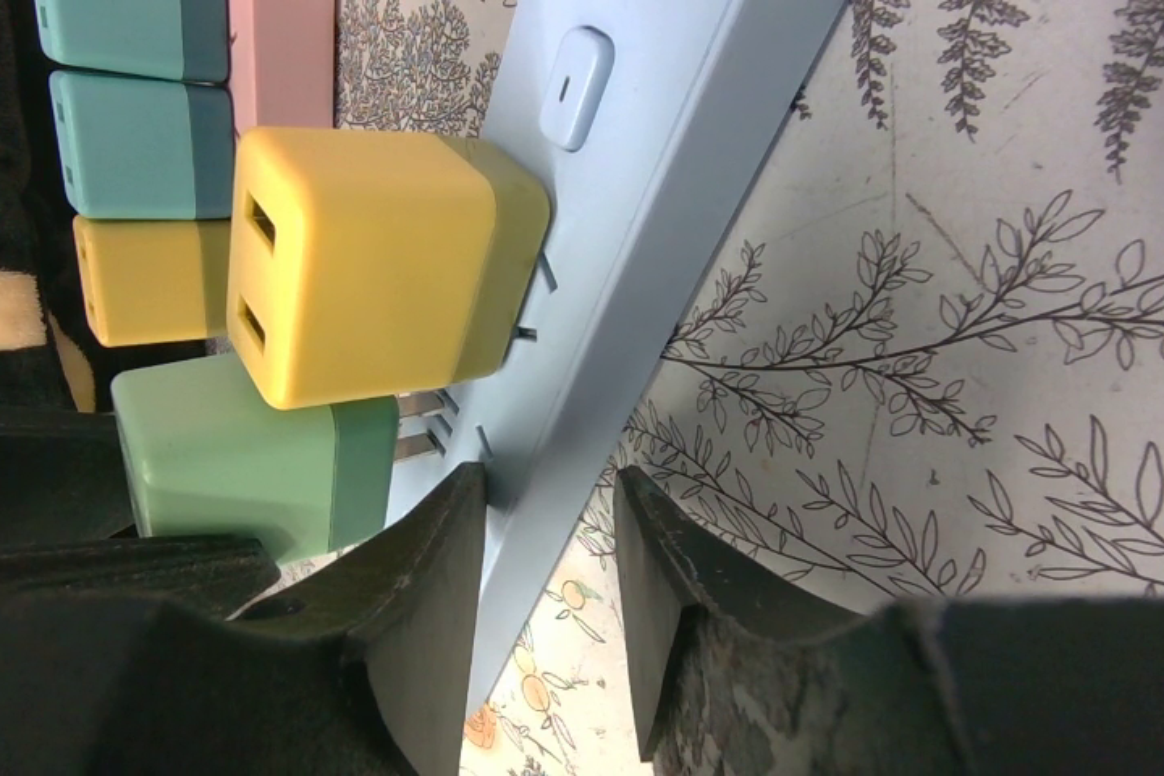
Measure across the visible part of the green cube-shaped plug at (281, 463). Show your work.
Actual span ≈ 4.7 cm
Edge pixels: (120, 431), (388, 485)
Span in the image = √((388 − 120)² + (485 − 431)²) = 273 px
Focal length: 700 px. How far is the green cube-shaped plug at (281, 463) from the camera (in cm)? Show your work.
Depth = focal length × actual span ÷ span in the image = 700 × 4.7 ÷ 273 = 12.1 cm
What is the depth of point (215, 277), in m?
0.237
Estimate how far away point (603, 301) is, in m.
0.116
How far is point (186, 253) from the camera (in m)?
0.228
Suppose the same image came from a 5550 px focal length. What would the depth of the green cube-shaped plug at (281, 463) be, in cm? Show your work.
Depth = focal length × actual span ÷ span in the image = 5550 × 4.7 ÷ 273 = 95.5 cm
